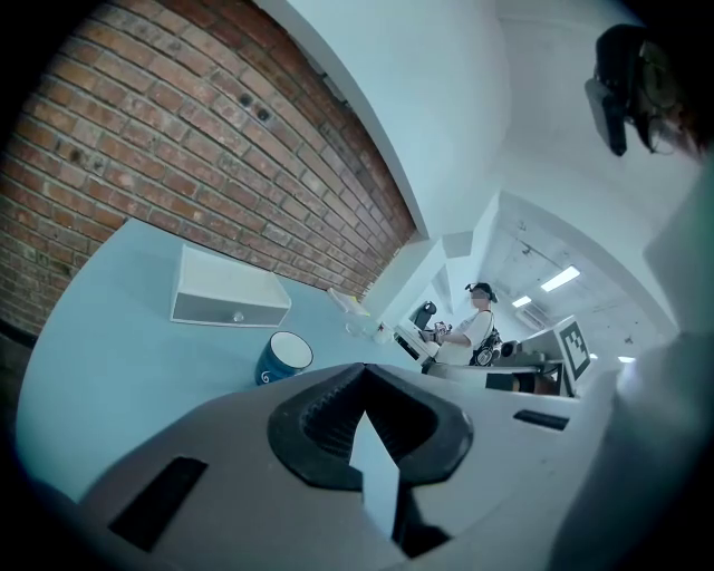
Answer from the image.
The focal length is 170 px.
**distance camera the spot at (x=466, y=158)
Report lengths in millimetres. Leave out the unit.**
809

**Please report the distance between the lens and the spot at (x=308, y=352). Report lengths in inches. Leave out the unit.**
10.3

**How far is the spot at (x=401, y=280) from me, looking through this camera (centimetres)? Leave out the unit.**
112.4

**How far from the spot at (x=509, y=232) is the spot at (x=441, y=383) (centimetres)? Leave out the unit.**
358.1

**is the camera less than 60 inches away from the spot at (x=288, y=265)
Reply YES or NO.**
YES

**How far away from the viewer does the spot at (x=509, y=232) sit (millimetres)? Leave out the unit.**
2337

